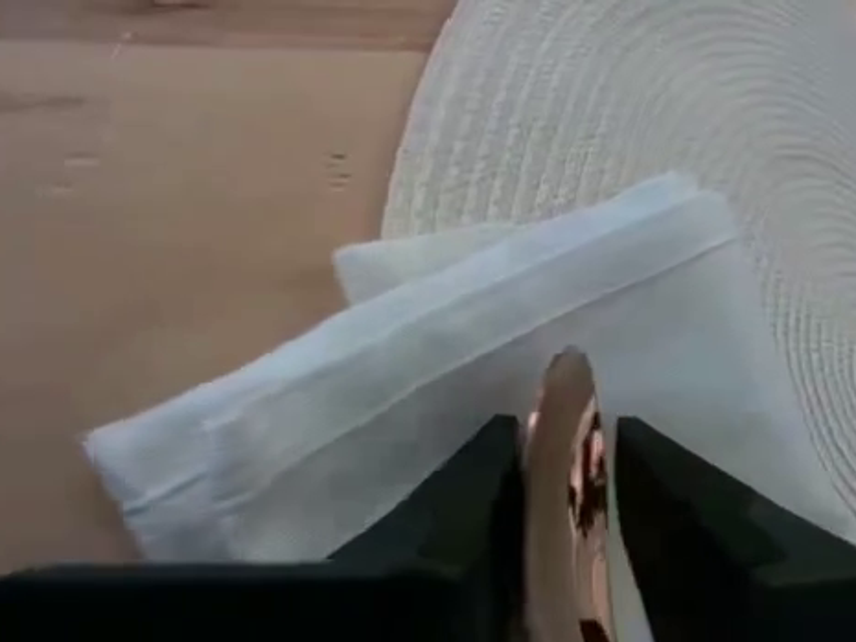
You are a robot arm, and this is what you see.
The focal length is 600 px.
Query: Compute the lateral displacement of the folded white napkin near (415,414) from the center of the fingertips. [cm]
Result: 2.7 cm to the left, approximately.
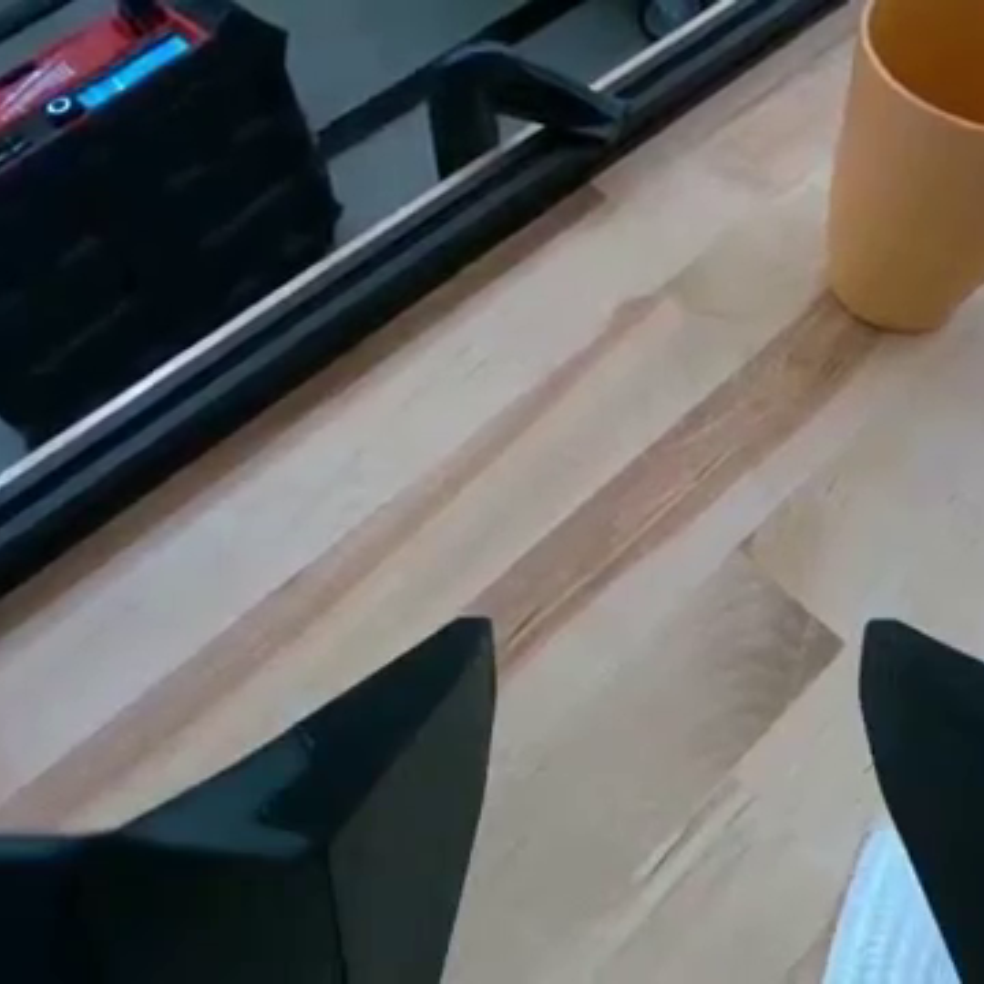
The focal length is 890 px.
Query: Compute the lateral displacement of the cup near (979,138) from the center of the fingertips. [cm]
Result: 10.2 cm to the right, approximately.
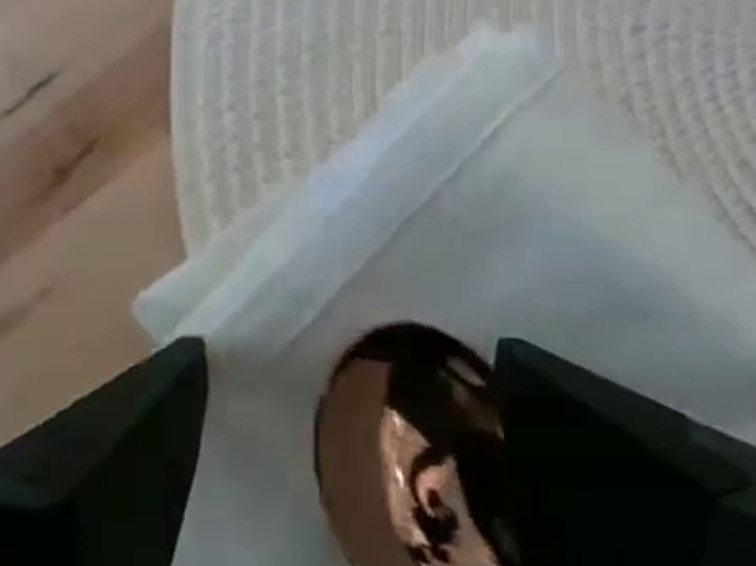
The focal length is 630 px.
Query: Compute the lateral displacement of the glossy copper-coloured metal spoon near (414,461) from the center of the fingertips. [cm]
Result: 1.2 cm to the right, approximately.
